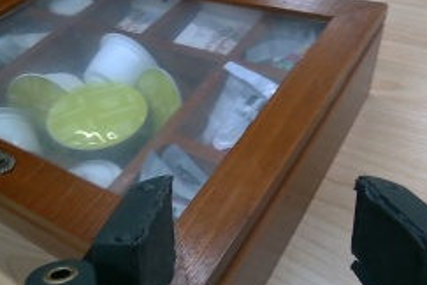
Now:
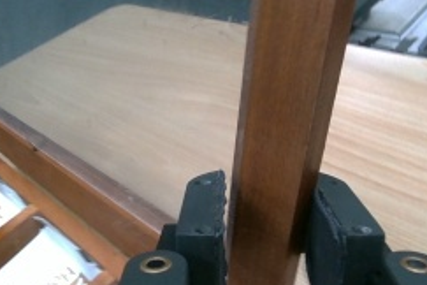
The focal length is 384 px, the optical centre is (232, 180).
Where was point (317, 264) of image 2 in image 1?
on the gripper
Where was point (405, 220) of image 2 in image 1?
[416, 15]
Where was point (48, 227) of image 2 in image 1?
[208, 5]
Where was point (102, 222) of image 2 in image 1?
out of view
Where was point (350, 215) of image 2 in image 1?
on the gripper
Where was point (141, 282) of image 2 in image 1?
on the gripper
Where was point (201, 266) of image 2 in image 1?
on the gripper
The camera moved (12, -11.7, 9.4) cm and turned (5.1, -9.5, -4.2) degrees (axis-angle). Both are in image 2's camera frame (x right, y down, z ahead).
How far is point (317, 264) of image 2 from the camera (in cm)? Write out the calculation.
In image 1: it moves with the camera, so can't triangulate
Depth by eye: about 8.7 cm
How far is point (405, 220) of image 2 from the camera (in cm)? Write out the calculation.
In image 1: (416, 15)
Lens distortion: small
Corrected for the turn = (416, 15) rotated by (-5.1, 9.5, 4.2) degrees = (505, 57)
Disparity in y = 57 - 220 = -163 px
Pixels from centre = 57 - 180 = -123 px
Depth = (focal length * move down - pixels from centre * move ahead) / disparity = (384 * (-11.7) - (-123) * 9.4) / (-163) = (-4492.8 - (-1156.2)) / (-163) = -3336.6 / (-163) = 20.5 cm
